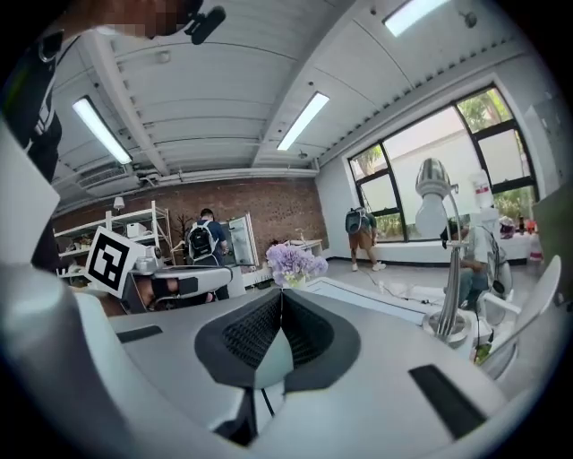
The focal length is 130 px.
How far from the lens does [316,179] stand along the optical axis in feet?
12.704

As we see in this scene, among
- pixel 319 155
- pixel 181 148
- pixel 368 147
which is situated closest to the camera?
pixel 181 148

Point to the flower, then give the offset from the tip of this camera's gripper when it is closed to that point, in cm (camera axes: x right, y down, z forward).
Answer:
[295,264], offset (3.4, 4.5, 23.2)

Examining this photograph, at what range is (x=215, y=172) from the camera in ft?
7.946

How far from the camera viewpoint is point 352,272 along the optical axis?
2.532 metres

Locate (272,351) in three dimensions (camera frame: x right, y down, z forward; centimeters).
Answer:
(-3.9, 38.8, 32.7)

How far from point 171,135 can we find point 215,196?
4.958ft

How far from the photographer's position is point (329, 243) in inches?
150.32

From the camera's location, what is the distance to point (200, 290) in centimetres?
14.2

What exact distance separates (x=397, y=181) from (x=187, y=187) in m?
4.427

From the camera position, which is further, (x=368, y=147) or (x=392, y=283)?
(x=368, y=147)

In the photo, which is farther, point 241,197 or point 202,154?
point 241,197

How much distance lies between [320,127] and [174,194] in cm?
332.7

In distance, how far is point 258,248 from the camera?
3034mm

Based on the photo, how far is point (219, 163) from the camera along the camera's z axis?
2.784 m

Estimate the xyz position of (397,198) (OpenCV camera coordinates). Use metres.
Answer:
(2.261, -0.550, 2.261)

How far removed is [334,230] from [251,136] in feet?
9.816

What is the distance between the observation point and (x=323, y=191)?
3.720 m
